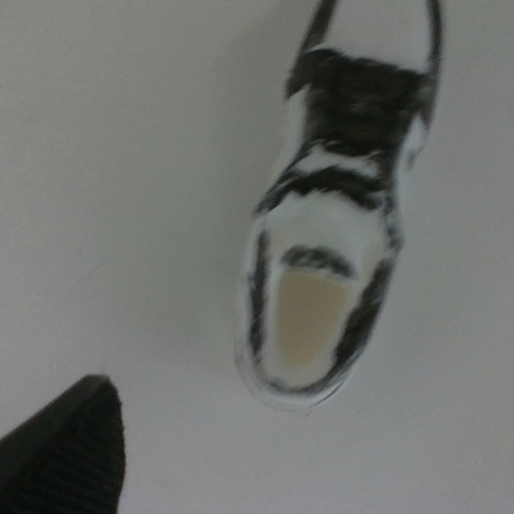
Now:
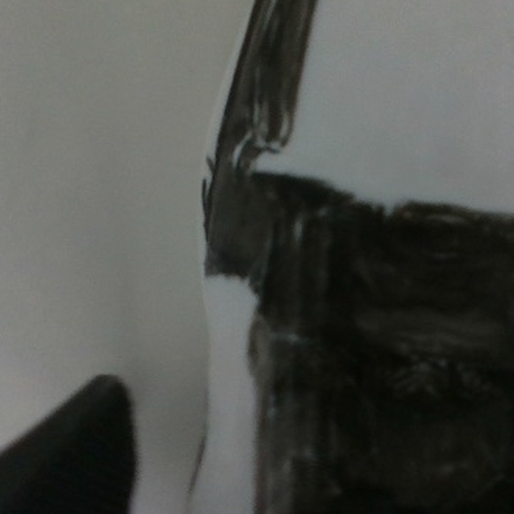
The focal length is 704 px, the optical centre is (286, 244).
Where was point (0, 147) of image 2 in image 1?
[205, 75]
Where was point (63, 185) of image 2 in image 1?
[228, 92]
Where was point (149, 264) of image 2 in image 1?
[259, 128]
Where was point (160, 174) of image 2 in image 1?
[269, 91]
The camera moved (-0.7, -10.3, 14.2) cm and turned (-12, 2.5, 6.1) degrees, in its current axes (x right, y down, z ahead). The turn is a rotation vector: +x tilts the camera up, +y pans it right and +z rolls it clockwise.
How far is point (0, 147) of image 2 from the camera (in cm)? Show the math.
Same point in image 1: (205, 75)
Lens distortion: small
Without the rotation = (205, 75) rotated by (12, -2.5, -6.1) degrees = (139, -81)
Parallax in y = -81 − 147 = -228 px
Pixels from centre = -81 − 244 = -325 px
Depth = (focal length × move down − pixels from centre × move ahead) / parallax = (704 × (-10.3) − (-325) × 14.2) / (-228) = (-7251.2 − (-4615)) / (-228) = -2636.2 / (-228) = 11.6 cm
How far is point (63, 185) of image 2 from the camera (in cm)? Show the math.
Same point in image 1: (228, 92)
Lens distortion: small
Without the rotation = (228, 92) rotated by (12, -2.5, -6.1) degrees = (166, -64)
Parallax in y = -64 − 185 = -249 px
Pixels from centre = -64 − 244 = -308 px
Depth = (focal length × move down − pixels from centre × move ahead) / parallax = (704 × (-10.3) − (-308) × 14.2) / (-249) = (-7251.2 − (-4373.6)) / (-249) = -2877.6 / (-249) = 11.6 cm
